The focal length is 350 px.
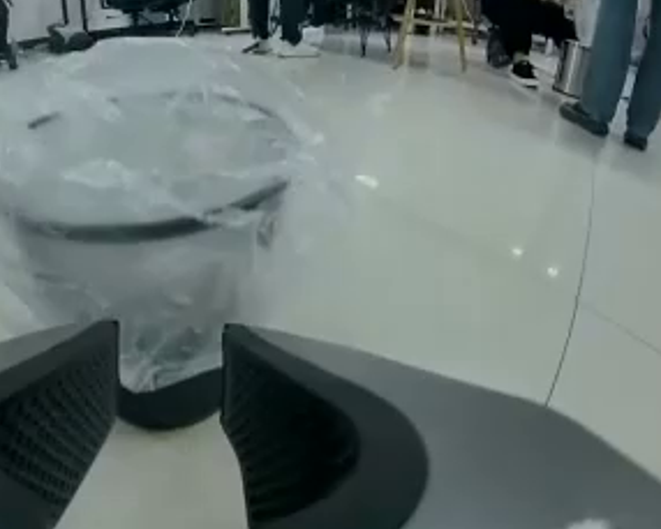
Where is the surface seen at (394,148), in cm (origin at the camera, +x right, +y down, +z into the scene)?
(18.0, -29.5, 94.7)

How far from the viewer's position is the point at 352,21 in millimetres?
3978

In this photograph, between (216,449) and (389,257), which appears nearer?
(216,449)

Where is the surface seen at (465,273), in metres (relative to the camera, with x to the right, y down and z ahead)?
(0.212, 0.019, 0.596)

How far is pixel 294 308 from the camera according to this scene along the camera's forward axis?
1.559 ft

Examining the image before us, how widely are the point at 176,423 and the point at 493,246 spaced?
1.910 ft

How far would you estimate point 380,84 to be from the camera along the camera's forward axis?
5.033 ft

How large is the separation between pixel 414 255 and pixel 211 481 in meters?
0.438

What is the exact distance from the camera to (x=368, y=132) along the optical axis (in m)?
1.021

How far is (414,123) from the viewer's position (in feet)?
3.762

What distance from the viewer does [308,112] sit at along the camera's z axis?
1.108 metres

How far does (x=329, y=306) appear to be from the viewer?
49.3 cm

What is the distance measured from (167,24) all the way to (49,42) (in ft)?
4.395

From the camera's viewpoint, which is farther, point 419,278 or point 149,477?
point 419,278

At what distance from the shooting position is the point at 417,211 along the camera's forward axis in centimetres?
71.7

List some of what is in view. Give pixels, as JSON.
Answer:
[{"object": "wastebasket", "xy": [128, 211]}]

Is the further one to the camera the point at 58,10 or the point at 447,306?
the point at 58,10

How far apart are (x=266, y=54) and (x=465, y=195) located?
1.778 metres
